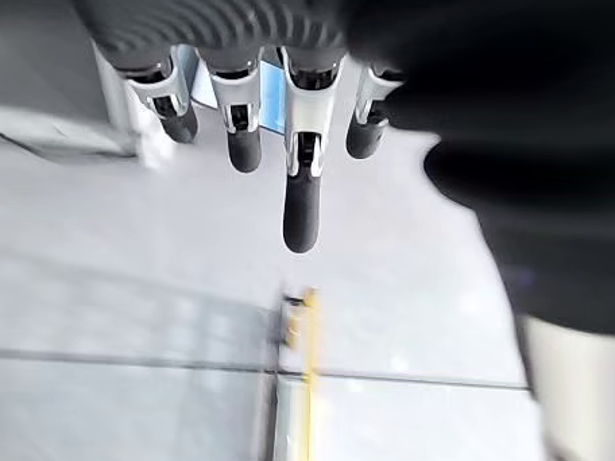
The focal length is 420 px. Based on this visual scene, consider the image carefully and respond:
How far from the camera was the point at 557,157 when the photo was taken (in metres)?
0.081

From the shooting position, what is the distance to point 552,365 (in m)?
0.135

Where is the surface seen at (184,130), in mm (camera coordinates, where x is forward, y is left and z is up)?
(193, 57, 47)

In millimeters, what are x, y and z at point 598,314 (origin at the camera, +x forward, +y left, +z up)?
(114, -75, -22)

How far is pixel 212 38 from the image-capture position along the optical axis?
0.267 ft

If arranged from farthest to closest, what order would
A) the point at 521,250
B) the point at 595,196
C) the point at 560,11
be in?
1. the point at 521,250
2. the point at 595,196
3. the point at 560,11

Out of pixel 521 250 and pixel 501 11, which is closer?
pixel 501 11

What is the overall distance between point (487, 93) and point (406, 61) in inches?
0.53

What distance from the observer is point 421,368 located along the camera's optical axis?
711mm

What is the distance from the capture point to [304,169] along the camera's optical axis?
0.519 ft

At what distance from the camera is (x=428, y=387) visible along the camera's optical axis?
69.3cm

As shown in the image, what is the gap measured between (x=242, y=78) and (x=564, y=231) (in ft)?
0.357

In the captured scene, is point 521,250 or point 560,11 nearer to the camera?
point 560,11

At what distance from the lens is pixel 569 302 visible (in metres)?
0.115

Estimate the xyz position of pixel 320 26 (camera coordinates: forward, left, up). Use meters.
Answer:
(0.070, -0.002, 0.034)

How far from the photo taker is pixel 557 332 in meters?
0.125

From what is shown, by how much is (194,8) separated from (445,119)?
0.047 metres

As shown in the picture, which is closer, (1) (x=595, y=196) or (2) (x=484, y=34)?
(2) (x=484, y=34)

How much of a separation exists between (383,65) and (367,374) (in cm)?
67.3

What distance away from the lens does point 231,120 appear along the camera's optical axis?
0.175 meters

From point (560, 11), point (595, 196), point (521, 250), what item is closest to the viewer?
point (560, 11)

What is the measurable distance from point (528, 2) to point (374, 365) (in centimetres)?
69.3

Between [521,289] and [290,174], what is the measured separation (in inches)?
3.41
